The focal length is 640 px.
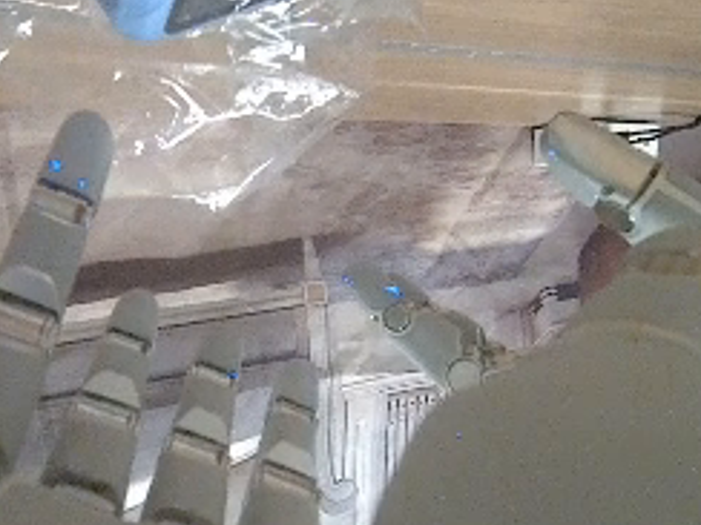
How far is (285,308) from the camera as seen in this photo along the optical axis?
0.703 metres

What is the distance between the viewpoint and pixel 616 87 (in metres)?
0.686

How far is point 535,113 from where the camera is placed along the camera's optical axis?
0.791 meters

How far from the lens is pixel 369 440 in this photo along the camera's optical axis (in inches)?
30.18

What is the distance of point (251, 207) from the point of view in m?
0.698

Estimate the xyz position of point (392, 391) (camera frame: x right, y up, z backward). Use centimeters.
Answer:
(4.6, -14.5, -77.1)

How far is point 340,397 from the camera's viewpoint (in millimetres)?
736

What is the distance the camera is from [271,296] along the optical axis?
69.6cm

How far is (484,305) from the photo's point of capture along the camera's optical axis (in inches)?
33.85

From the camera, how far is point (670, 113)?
2.779 ft

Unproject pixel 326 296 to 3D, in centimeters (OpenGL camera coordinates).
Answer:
(-3.1, -3.8, -72.9)
